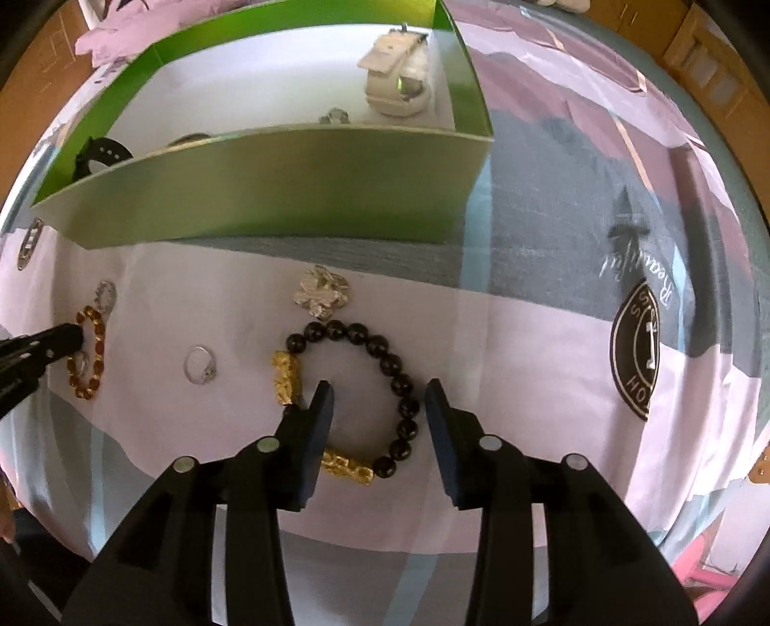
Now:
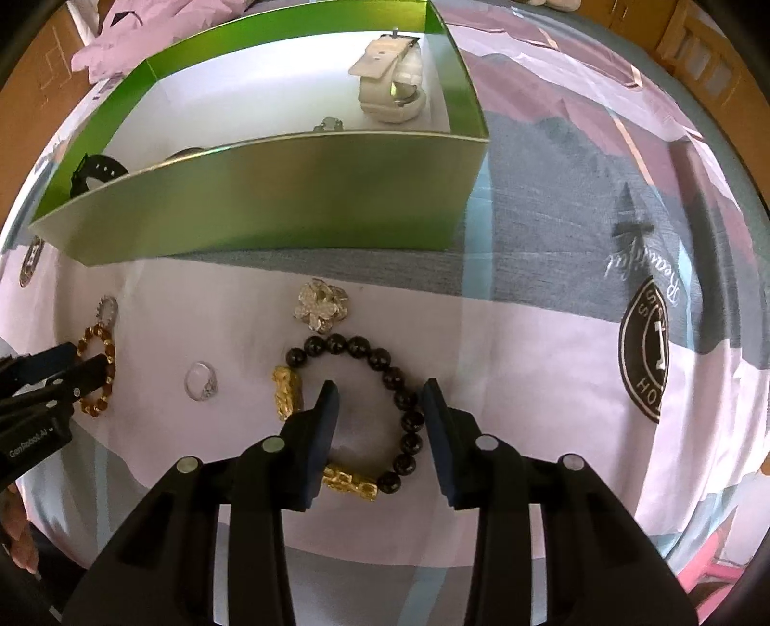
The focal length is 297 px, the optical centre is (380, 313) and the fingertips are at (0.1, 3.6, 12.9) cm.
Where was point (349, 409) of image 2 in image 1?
[346, 393]
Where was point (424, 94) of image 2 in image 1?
[430, 90]
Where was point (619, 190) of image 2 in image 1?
[617, 193]
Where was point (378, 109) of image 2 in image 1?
[384, 102]
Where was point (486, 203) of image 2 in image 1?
[486, 199]
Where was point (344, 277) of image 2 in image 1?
[345, 265]
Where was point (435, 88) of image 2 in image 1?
[441, 84]
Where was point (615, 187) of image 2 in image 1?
[614, 189]
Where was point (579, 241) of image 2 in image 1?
[575, 240]
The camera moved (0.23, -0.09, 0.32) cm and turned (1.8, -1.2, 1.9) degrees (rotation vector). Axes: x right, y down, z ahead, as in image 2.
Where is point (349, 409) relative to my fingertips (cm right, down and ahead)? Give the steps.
In image 1: (346, 393)
Lens distortion: small
Corrected for the turn = (346, 393) rotated by (-1.8, 1.2, -1.9) degrees = (355, 404)
Shift in x = 355 - 349 = 6 px, too small to triangulate
Estimated depth ≈ 11.9 cm
Right of the camera ≈ -1.3 cm
Down from the camera ≈ 4.0 cm
Offset = (right, down, depth) - fingertips = (-1.3, 4.0, 11.9) - (0.1, 3.6, 12.9) = (-1.4, 0.4, -1.0) cm
Would closing now pinch that exact spot? yes
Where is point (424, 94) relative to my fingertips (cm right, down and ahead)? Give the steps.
In image 1: (430, 90)
Lens distortion: too large to triangulate
Estimated depth ≈ 15.4 cm
Right of the camera ≈ 2.9 cm
Down from the camera ≈ -14.3 cm
Offset = (right, down, depth) - fingertips = (2.9, -14.3, 15.4) - (0.1, 3.6, 12.9) = (2.8, -17.9, 2.5) cm
Would closing now pinch that exact spot? no
